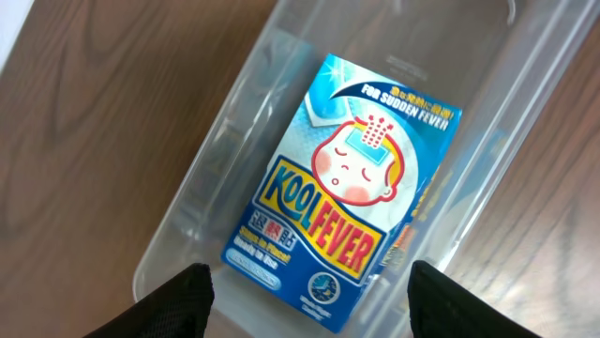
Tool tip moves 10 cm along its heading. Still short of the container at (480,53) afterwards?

yes

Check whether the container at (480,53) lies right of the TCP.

yes

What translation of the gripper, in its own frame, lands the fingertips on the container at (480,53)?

right by 13.3 cm, up by 5.1 cm, forward by 16.9 cm

